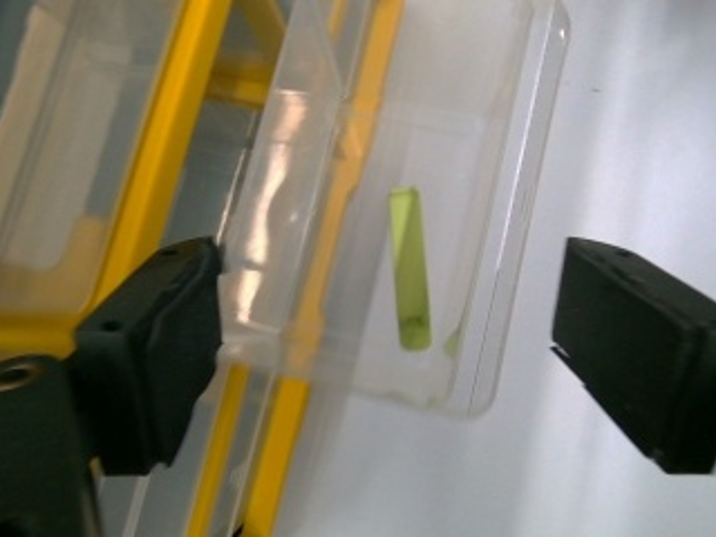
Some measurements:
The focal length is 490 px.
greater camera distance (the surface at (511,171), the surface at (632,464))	surface at (632,464)
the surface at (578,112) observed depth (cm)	32.4
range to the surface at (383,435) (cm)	30.9
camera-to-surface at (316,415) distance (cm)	31.7
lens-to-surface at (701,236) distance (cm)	30.1
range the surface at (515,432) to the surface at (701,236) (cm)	16.8
